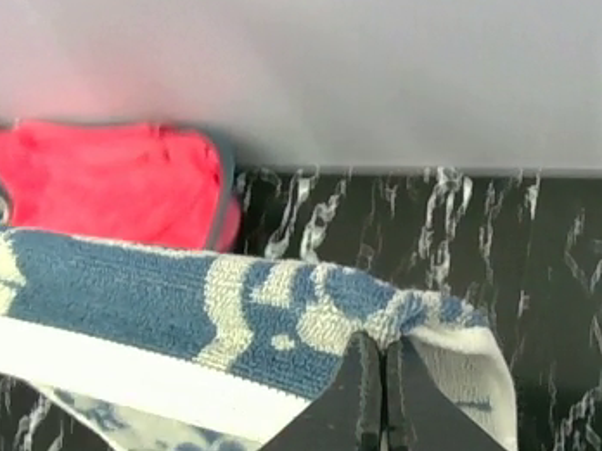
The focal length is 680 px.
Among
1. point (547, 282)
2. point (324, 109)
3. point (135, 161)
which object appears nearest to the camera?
point (547, 282)

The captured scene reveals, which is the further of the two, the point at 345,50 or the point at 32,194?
the point at 32,194

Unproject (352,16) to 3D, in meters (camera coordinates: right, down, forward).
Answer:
(0.038, -0.153, 0.504)

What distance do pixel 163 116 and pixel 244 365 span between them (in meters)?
0.60

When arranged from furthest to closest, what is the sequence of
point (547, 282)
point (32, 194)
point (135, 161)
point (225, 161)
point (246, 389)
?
point (32, 194)
point (135, 161)
point (225, 161)
point (547, 282)
point (246, 389)

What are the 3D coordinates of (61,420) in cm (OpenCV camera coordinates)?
(-24.4, 20.2, 72.3)

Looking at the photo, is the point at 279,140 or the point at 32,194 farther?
the point at 32,194

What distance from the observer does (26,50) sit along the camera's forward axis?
0.68 m

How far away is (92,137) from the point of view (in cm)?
77.3

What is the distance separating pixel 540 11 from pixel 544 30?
1.9cm

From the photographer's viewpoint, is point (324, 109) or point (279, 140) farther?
point (279, 140)

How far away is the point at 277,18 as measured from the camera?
0.53 meters

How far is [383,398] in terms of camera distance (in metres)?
0.10

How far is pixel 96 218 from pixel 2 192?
0.15 meters

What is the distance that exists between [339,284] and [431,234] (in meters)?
0.50

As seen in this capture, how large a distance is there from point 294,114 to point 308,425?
1.887 feet

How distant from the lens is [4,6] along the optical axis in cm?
62.1

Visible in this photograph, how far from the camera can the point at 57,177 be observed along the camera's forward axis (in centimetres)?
79.9

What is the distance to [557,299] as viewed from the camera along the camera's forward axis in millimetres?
553

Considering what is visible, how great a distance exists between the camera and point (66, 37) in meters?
0.64

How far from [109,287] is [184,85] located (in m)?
0.50

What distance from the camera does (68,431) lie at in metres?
0.71

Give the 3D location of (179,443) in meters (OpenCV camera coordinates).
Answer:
(-0.042, 0.077, 0.242)
